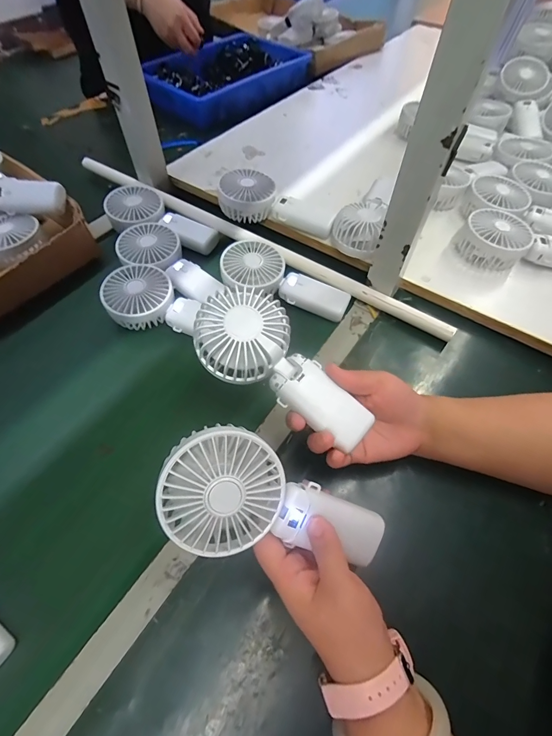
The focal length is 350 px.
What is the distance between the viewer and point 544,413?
32.1 centimetres

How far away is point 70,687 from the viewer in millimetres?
264

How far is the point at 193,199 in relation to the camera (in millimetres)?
610

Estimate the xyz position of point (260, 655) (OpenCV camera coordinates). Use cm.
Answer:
(-1.2, 22.8, 27.7)

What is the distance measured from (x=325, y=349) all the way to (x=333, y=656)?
301 millimetres

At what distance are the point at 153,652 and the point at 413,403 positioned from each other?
0.977ft

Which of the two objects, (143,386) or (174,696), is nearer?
(174,696)

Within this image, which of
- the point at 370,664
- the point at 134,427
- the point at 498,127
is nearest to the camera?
the point at 370,664

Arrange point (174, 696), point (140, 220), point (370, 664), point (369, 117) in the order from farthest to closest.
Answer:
point (369, 117)
point (140, 220)
point (174, 696)
point (370, 664)

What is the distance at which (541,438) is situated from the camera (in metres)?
0.31

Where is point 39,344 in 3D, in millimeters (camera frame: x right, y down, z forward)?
(-324, -32, 477)

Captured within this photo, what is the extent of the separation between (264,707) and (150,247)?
1.663 feet

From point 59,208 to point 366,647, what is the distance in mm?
621

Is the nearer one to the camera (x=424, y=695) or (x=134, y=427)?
(x=424, y=695)

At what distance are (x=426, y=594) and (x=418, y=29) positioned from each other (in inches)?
51.50

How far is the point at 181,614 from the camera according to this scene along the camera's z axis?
0.953 feet

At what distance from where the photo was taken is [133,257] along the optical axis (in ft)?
1.57

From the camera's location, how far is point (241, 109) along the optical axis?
755mm

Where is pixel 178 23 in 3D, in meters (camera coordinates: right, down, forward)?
(-0.193, -0.678, 0.687)

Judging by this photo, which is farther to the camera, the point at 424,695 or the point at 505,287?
the point at 505,287

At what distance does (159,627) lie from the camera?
0.935 ft

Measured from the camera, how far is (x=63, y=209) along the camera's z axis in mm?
508

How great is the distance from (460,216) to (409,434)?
0.41m
